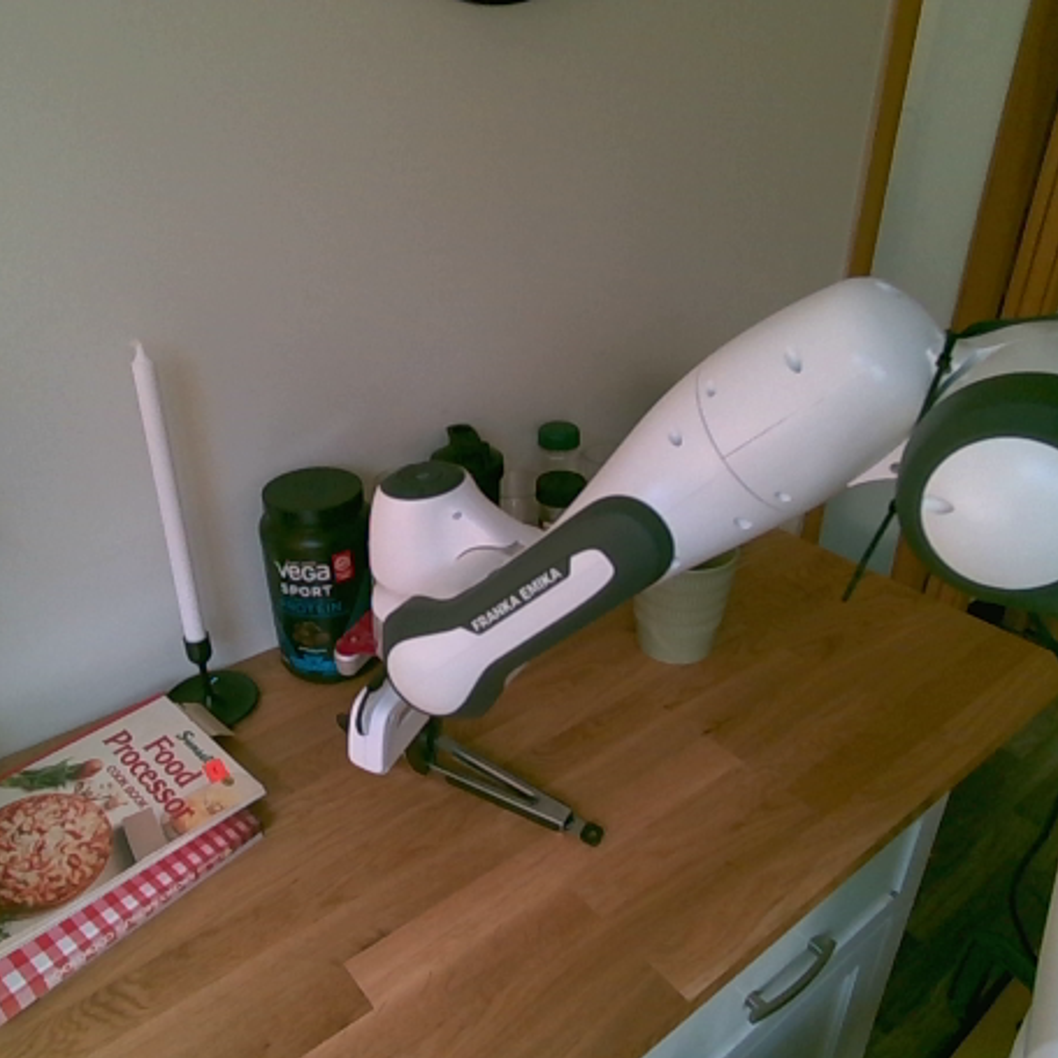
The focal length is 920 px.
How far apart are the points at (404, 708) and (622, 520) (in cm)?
34.5
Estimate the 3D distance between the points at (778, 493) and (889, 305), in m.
0.11
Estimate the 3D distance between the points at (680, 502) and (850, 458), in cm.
9.5
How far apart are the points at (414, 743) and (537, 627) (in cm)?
34.5
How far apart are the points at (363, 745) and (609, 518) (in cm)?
35.7
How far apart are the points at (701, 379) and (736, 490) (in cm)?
6.7
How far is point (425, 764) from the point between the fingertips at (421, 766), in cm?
2.6
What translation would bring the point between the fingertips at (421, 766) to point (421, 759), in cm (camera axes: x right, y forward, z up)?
0.2, -2.6, 1.3
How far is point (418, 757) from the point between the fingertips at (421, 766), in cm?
3.2
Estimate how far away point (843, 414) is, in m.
0.47
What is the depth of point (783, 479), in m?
0.51
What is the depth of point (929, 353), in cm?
46.4
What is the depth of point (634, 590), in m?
0.56
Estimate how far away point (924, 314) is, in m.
0.48
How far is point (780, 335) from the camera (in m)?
0.49
